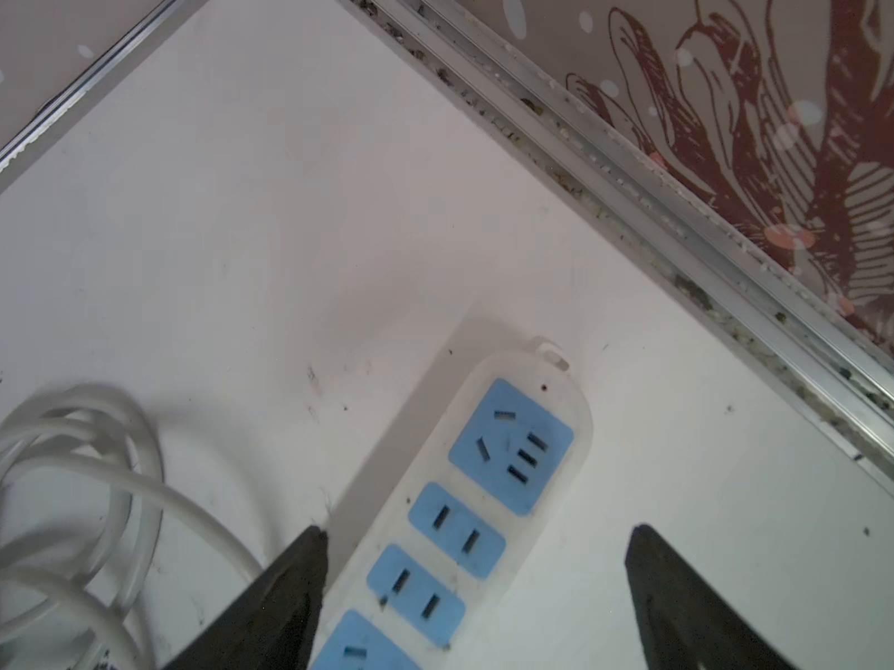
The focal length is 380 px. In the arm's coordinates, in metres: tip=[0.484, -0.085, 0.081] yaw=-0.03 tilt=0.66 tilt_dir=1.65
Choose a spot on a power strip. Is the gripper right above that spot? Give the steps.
Power strip: pixel (446, 545)
Where the gripper would land: (485, 504)
Gap right in the picture ≈ -0.014 m
Gap up in the picture ≈ -0.013 m
Picture right, in the arm's axes = (cos(yaw), sin(yaw)) = (cos(-0.03), sin(-0.03)) = (1.000, -0.030)
Picture up, in the arm's axes = (-sin(yaw), cos(yaw)) = (0.030, 1.000)
Move = gap right × picture right + gap up × picture up = -0.014 × (1.000, -0.030) + (-0.013) × (0.030, 1.000) = (-0.014, -0.013) m
Target = tip + move = (0.484, -0.085) + (-0.014, -0.013) = (0.470, -0.098) m
Distance to move = √((-0.014)² + (-0.013)²) = 0.019 m
Lined up (within 0.02 m)? 0.019 < 0.02, so yes
